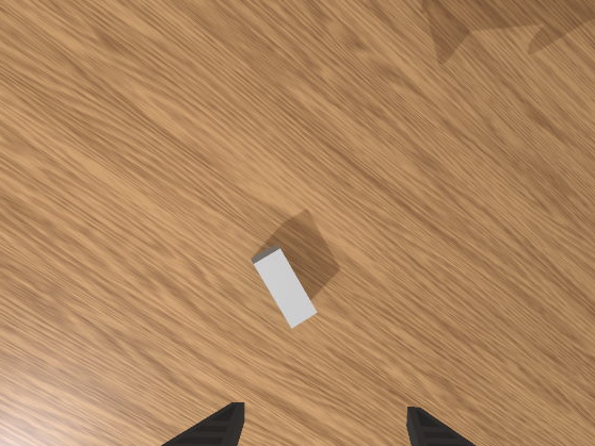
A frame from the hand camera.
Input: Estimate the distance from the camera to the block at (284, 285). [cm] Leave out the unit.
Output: 30.1
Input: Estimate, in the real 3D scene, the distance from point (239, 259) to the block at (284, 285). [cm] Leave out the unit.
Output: 4.7
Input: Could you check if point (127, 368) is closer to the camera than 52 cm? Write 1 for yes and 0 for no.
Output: 1
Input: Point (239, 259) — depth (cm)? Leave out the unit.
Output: 32.9
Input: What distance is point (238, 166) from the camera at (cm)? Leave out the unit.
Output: 32.7
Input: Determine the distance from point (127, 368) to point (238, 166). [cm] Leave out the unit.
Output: 16.8
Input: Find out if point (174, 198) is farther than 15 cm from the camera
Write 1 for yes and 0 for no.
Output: 1
